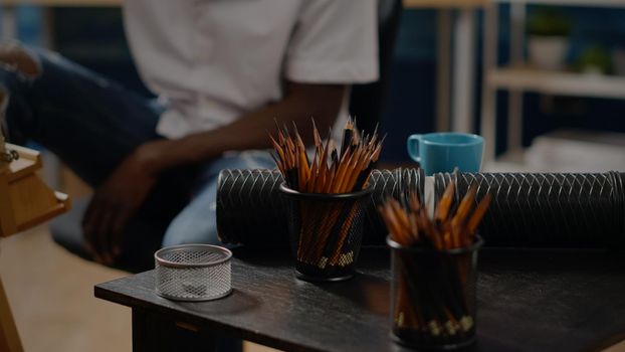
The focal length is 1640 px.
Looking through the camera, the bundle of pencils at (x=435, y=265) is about 171.5 centimeters away.
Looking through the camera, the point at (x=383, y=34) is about 276.6 centimeters away.
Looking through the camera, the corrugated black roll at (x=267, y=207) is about 206.6 centimeters away.
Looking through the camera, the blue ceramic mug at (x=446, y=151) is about 219.7 centimeters away.
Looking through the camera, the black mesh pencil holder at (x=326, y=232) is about 194.4 centimeters away.
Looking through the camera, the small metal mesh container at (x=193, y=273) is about 186.8 centimeters away.
